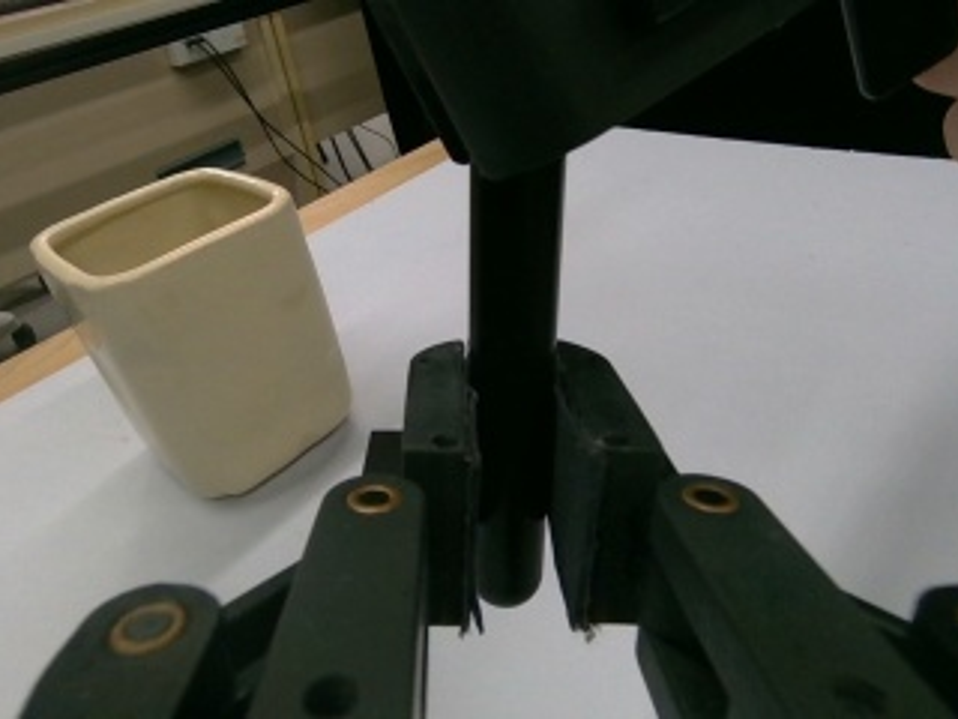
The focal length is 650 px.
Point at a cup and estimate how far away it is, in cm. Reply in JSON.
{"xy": [178, 274], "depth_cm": 20.9}
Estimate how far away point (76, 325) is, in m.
0.238
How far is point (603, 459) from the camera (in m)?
0.070
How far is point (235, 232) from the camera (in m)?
0.218
